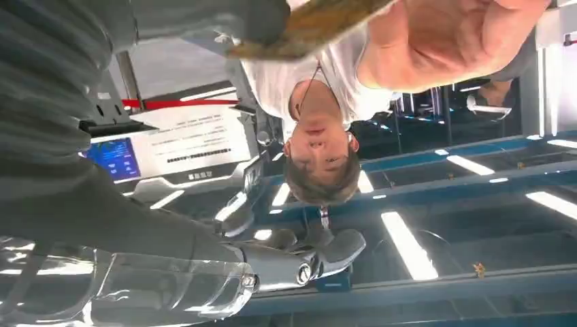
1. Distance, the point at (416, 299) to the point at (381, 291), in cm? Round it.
27 centimeters
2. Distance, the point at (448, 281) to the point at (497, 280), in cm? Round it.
31 centimeters
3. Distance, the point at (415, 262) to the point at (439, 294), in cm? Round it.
40 centimeters
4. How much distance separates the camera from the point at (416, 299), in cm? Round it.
224 centimeters
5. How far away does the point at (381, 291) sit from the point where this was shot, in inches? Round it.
90 inches
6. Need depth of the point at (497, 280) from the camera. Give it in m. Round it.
2.07 meters
